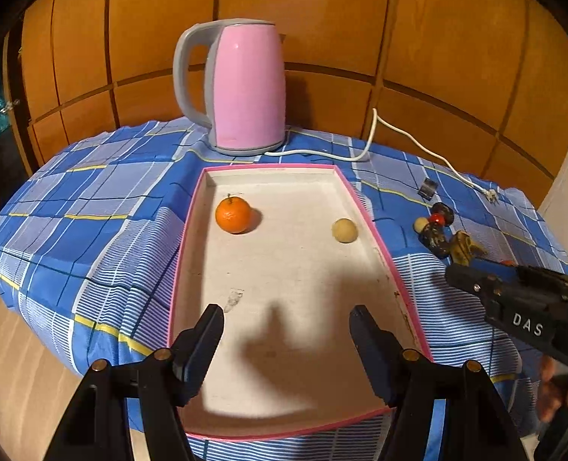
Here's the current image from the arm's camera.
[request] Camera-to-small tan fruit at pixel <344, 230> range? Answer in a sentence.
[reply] The small tan fruit at pixel <344, 230> appears at a camera distance of 24.9 cm.
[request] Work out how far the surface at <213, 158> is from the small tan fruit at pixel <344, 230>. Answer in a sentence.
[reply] The distance separating the surface at <213, 158> and the small tan fruit at pixel <344, 230> is roughly 26.3 cm.
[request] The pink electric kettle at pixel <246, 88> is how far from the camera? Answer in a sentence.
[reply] The picture puts the pink electric kettle at pixel <246, 88> at a depth of 31.1 cm.
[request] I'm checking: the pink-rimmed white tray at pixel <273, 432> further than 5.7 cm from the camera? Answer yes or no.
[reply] Yes
